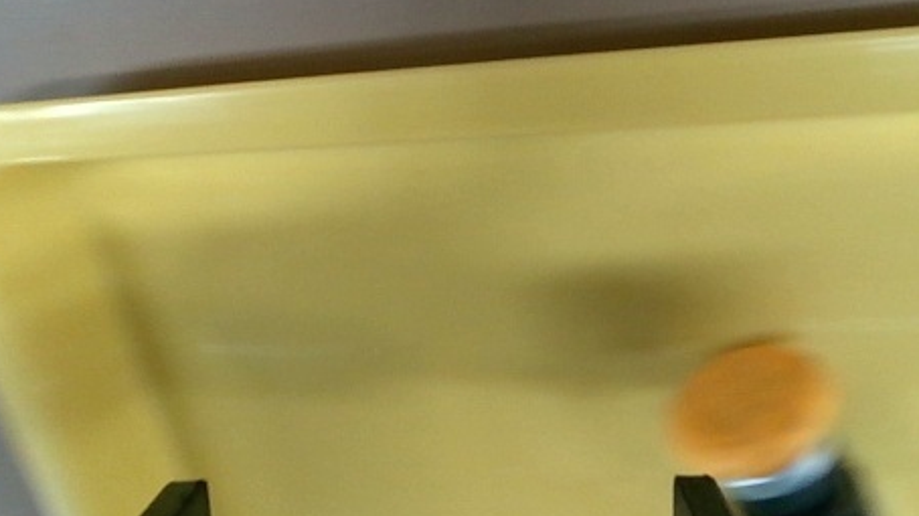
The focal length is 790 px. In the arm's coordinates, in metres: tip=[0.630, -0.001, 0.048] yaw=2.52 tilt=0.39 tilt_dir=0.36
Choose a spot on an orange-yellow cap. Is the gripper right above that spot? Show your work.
Orange-yellow cap: pixel (760, 407)
Where the gripper would land: (494, 349)
Error right in the picture ≈ 0.066 m
Error up in the picture ≈ 0.004 m
Picture right, in the arm's axes = (cos(yaw), sin(yaw)) = (cos(2.52), sin(2.52)) = (-0.813, 0.582)
Picture up, in the arm's axes = (-sin(yaw), cos(yaw)) = (-0.582, -0.813)
Move = error right · picture right + error up · picture up = 0.066 · (-0.813, 0.582) + 0.004 · (-0.582, -0.813) = (-0.056, 0.035) m
New position = tip + move = (0.630, -0.001) + (-0.056, 0.035) = (0.574, 0.034) m
Distance to move = √((-0.056)² + 0.035²) = 0.066 m
Lined up (within 0.02 m)? 0.066 ≥ 0.02, so no
